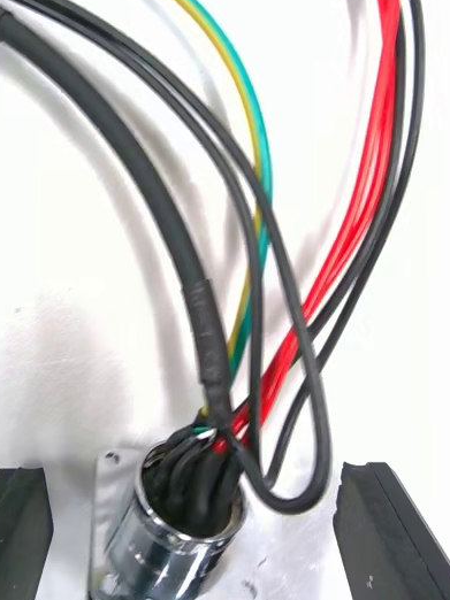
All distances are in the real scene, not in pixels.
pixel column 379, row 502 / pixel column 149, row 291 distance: 6.2 cm
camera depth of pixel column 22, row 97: 8.8 cm
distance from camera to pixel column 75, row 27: 8.5 cm
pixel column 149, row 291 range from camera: 9.7 cm
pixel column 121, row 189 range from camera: 9.4 cm
